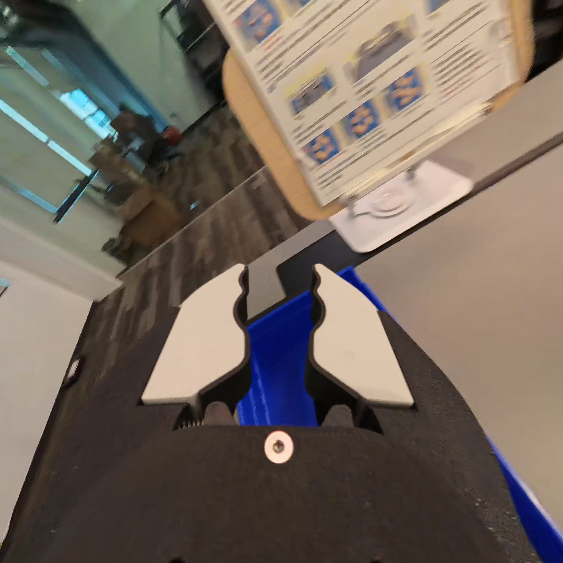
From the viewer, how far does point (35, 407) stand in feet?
6.326

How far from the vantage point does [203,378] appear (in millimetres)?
67

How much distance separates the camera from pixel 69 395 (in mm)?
2095

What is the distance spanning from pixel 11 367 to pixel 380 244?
9.643 feet

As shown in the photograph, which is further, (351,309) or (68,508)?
(351,309)

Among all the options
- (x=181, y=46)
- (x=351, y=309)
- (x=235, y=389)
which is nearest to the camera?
(x=235, y=389)

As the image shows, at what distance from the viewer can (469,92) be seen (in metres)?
0.299

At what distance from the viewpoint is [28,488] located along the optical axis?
5.504 ft

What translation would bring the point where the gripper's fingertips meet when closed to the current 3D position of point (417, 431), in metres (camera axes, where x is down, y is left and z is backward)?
(0.044, -0.033, 0.088)

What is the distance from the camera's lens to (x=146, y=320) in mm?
2118

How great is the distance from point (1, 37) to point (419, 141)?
21.310 feet

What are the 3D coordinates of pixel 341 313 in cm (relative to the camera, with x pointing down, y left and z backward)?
(1.2, -2.3, -9.2)

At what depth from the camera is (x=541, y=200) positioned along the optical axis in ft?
1.126

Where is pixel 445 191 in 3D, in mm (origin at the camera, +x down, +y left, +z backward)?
(-163, -296, -428)

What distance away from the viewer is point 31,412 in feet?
6.226

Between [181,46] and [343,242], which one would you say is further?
[181,46]

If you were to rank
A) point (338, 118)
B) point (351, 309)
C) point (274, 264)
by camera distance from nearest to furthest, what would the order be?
point (351, 309) → point (338, 118) → point (274, 264)

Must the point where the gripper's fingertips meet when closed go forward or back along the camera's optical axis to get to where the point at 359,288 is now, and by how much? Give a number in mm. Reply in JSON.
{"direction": "forward", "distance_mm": 172}

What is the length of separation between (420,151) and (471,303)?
214 mm

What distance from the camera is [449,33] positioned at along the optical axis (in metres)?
0.273

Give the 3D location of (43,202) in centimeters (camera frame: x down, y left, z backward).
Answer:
(-104.2, 314.9, -312.6)

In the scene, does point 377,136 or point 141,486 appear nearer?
point 141,486

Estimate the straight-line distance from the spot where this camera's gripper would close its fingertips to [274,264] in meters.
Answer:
0.413

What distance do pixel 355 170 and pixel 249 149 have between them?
330.8 cm

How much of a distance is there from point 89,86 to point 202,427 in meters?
7.244

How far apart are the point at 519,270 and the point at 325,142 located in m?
0.306

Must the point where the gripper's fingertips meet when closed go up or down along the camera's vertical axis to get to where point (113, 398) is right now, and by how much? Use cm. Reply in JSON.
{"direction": "down", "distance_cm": 3.8}
